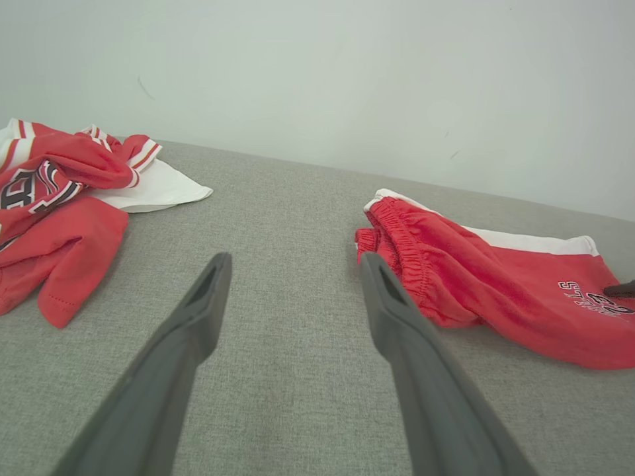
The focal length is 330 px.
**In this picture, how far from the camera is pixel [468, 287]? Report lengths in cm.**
22.7 cm.

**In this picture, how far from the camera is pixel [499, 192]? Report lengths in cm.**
67.6 cm.

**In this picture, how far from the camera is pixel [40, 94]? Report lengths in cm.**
49.0 cm.

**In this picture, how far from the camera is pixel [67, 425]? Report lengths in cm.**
15.4 cm.

